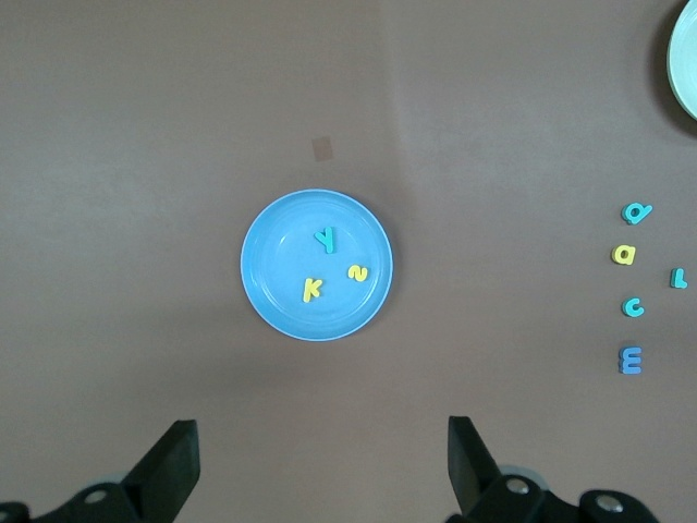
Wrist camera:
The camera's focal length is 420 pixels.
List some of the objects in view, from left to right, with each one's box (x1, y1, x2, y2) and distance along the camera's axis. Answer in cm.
blue plate: [241, 190, 393, 341], 56.6 cm
yellow letter: [303, 278, 322, 303], 56.6 cm
yellow letter: [347, 265, 368, 282], 56.1 cm
yellow letter: [612, 245, 636, 266], 55.3 cm
blue letter: [620, 346, 641, 375], 56.2 cm
blue letter: [622, 203, 652, 226], 54.6 cm
blue letter: [622, 297, 645, 318], 55.5 cm
blue letter: [671, 268, 688, 289], 55.1 cm

